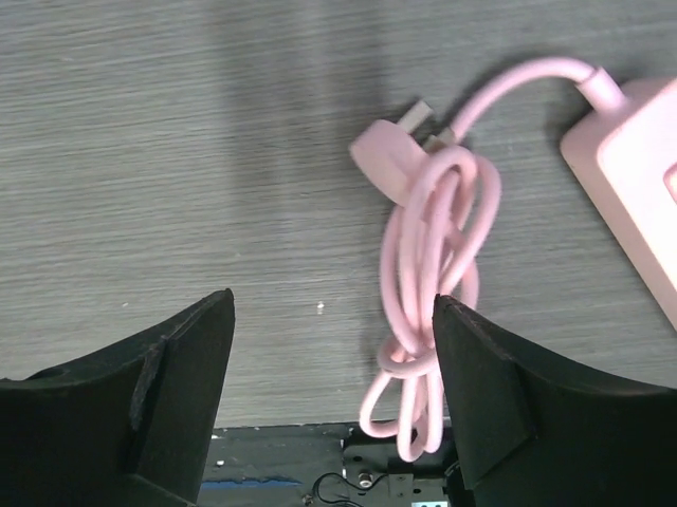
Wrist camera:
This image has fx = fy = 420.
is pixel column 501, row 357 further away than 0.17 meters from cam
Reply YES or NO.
NO.
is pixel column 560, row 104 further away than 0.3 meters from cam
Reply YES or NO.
NO.
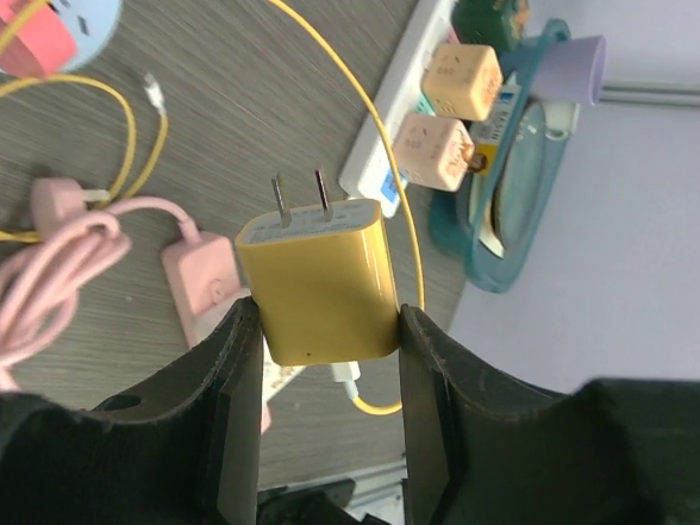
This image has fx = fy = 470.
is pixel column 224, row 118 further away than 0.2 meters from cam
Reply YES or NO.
YES.
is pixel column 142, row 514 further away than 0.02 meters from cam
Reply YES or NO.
YES.
